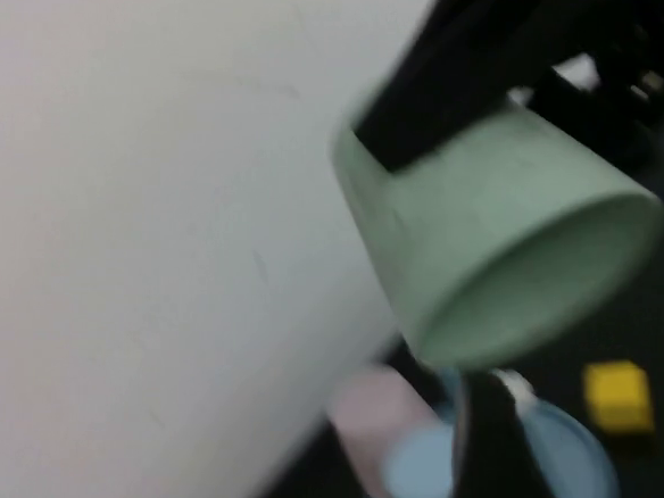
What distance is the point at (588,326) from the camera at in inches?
About 25.8 in.
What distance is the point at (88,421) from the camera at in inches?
About 19.9 in.
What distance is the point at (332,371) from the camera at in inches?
About 26.1 in.
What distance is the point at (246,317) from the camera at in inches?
About 23.1 in.
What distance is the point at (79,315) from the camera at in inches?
About 19.4 in.
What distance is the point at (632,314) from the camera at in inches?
About 25.4 in.
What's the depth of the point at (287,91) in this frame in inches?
About 22.9 in.
